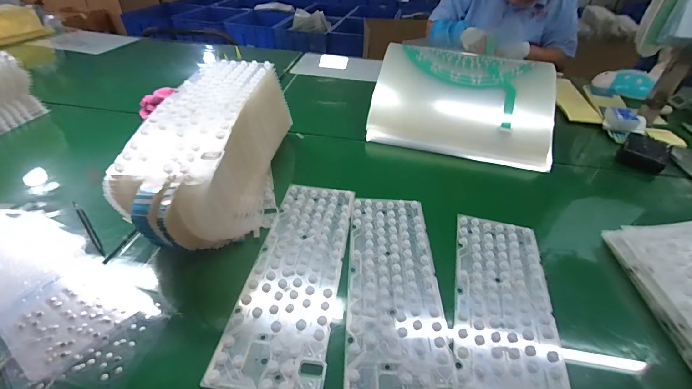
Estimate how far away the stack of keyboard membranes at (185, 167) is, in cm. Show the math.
Endpoints: (103, 178), (271, 178)
Physical size ≈ 27.1 cm
Apparent size = 271 − 103 = 168 px
Focal length ≈ 330 px
Distance = focal length × physical size ÷ apparent size = 330 × 27.1 ÷ 168 = 53.2 cm
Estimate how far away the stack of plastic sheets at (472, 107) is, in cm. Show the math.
Endpoints: (373, 88), (554, 121)
Physical size ≈ 41.3 cm
Apparent size = √((554 − 373)² + (121 − 88)²) = 184 px
Distance = focal length × physical size ÷ apparent size = 330 × 41.3 ÷ 184 = 74.1 cm
